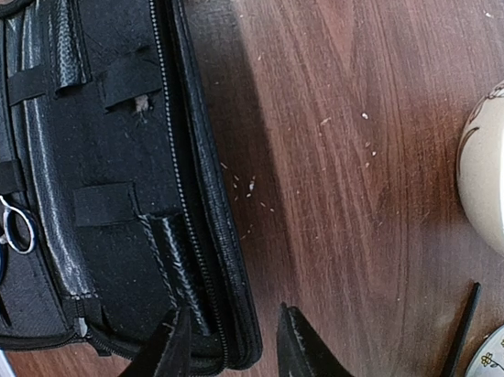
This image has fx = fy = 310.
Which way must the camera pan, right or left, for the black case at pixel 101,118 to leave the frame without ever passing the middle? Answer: Right
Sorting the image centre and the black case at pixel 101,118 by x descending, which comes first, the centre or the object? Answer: The centre
